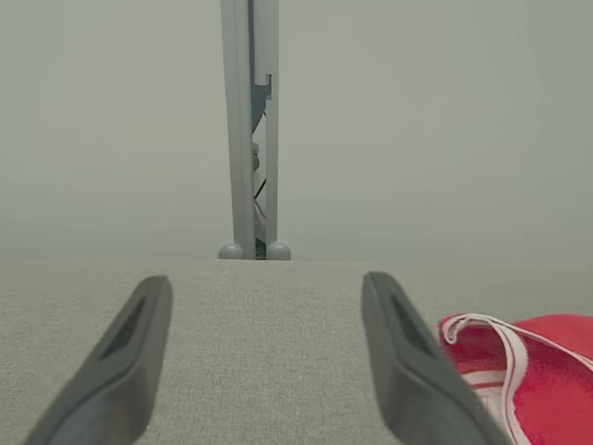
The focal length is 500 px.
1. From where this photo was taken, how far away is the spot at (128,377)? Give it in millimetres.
78 mm
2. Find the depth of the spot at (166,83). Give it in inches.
27.6 in
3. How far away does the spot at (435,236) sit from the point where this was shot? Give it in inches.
31.7 in
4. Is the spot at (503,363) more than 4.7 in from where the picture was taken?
yes
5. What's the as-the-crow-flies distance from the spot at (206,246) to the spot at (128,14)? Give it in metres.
0.351 m
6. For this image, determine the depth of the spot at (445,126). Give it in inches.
28.8 in
